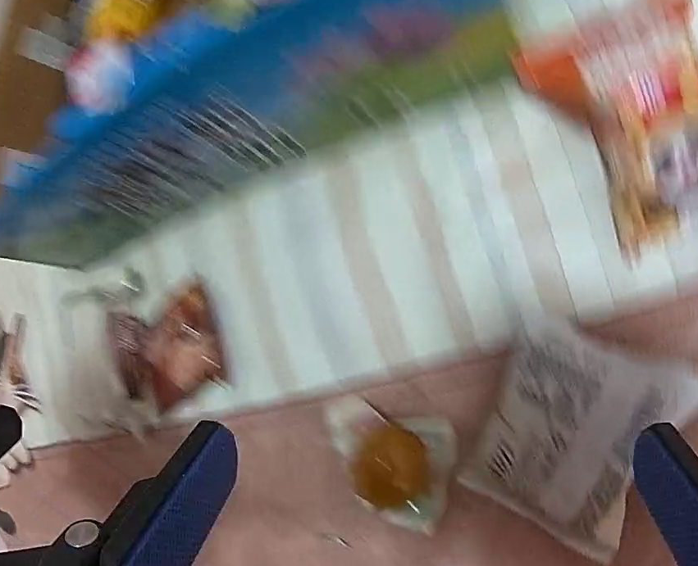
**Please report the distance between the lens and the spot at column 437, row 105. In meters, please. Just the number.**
0.212

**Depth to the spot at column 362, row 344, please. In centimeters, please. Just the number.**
24.5

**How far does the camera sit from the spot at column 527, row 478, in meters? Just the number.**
0.206

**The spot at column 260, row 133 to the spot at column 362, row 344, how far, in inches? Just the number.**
4.3

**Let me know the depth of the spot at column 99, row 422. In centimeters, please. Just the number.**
35.3

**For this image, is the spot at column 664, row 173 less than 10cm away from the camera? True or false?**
false

